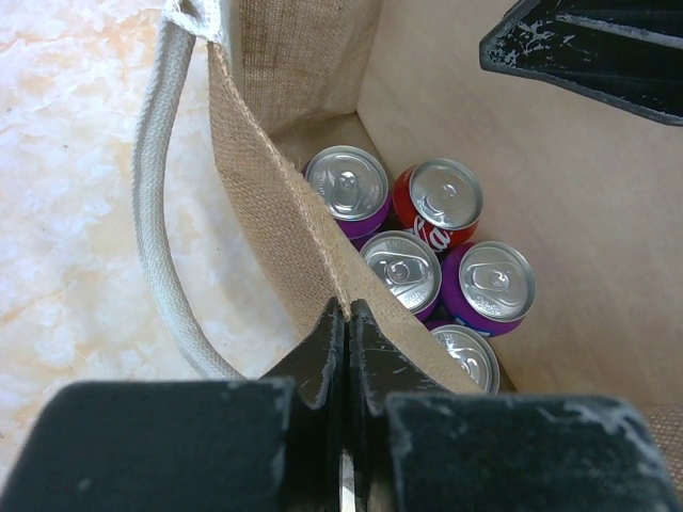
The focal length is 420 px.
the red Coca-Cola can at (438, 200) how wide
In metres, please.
I'd put it at 0.062 m.
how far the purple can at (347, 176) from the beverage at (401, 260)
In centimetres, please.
Roughly 6.5 cm.
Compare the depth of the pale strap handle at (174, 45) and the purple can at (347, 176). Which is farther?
The purple can lies farther out.
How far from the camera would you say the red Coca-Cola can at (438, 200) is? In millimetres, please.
Roughly 275 mm.
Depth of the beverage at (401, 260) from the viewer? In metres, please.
Roughly 0.255 m from the viewpoint.
